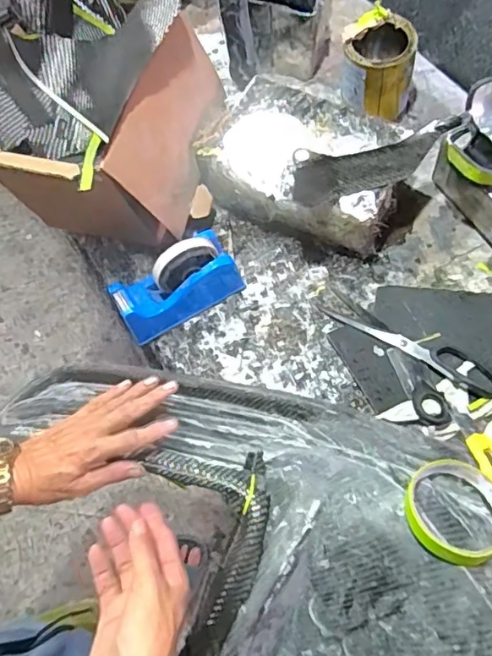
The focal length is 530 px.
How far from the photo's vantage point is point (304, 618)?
0.480m

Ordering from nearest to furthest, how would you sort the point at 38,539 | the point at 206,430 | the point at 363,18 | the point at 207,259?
the point at 206,430
the point at 207,259
the point at 363,18
the point at 38,539

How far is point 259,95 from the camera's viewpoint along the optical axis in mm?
703

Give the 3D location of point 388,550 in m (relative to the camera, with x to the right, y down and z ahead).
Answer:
(0.121, 0.186, 0.453)

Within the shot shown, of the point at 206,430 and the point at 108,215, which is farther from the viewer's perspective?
the point at 108,215

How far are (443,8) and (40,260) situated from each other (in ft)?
4.544

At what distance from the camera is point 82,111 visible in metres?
0.668

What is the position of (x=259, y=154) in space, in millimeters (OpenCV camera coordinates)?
(18, -229, 676)

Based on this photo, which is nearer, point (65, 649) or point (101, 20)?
point (65, 649)

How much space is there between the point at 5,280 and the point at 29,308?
13.0cm

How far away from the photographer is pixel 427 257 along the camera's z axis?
723 mm

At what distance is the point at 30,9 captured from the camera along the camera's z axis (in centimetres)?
66.4

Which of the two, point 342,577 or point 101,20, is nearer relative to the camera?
point 342,577

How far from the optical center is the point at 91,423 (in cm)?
52.6

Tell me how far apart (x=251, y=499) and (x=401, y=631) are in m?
0.162

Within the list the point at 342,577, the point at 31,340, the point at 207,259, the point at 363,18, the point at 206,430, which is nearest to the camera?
the point at 342,577

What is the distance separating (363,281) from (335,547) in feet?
1.201

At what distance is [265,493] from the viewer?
0.491m

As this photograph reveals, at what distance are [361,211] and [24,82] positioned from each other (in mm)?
460

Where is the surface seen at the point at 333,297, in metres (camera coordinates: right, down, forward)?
(0.119, -0.042, 0.709)

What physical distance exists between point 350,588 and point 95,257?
21.52 inches

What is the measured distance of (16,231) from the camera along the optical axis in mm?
1694

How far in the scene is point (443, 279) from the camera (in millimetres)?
669
